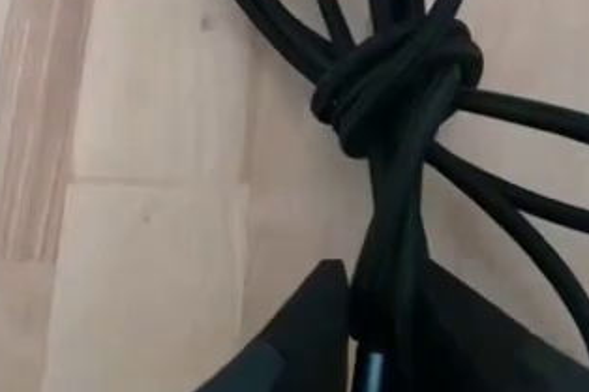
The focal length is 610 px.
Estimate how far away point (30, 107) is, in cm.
16.2
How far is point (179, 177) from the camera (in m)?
0.151
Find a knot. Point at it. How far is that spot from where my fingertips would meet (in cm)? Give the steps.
Where the fingertips would meet: at (365, 283), depth ≈ 10.9 cm
Knot: at (372, 89), depth ≈ 10.4 cm
Ahead = object depth − fingertip depth = 10.4 − 10.9 = -0.5 cm
Right of the fingertips ≈ 0.1 cm
Down from the fingertips ≈ -3.4 cm
Straight-line distance = √(ahead² + right² + down²) = √((-0.5)² + 0.1² + (-3.4)²) = 3.4 cm
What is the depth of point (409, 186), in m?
0.097
